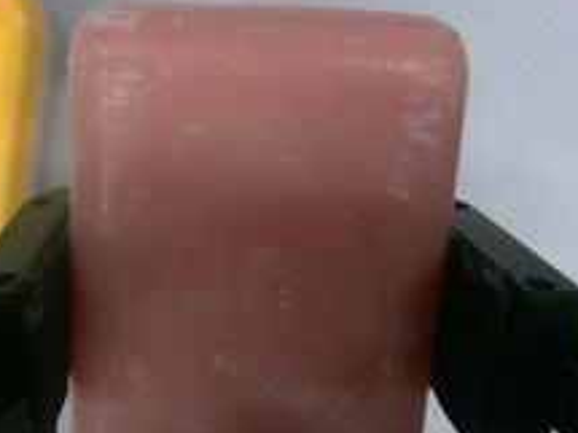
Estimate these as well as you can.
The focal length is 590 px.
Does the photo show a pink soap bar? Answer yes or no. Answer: Yes
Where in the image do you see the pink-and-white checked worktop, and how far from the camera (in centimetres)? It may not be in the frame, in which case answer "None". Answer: None
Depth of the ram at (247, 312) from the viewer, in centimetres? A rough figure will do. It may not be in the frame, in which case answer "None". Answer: None
